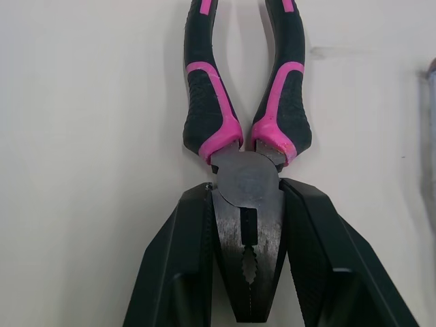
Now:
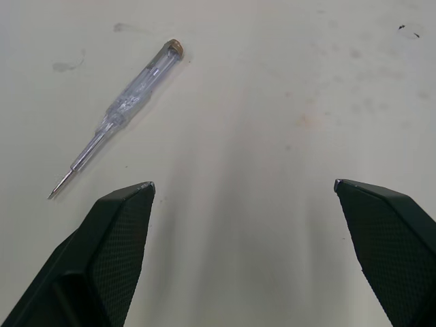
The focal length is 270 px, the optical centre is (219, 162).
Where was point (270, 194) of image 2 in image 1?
out of view
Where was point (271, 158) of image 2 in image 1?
out of view
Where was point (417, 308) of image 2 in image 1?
on the gripper
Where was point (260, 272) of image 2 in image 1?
out of view
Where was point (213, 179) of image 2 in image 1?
out of view
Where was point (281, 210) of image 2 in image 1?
out of view
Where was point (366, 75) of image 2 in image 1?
out of view
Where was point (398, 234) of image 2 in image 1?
on the gripper
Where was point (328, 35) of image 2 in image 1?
out of view
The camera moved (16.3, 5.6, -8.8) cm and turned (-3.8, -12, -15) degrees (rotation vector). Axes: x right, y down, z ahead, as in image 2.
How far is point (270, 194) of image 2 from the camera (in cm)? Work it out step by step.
In image 1: out of view, so can't triangulate
Estimated depth ~ 15.0 cm
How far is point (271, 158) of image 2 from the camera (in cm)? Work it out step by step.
In image 1: out of view, so can't triangulate
Estimated depth ~ 15.9 cm
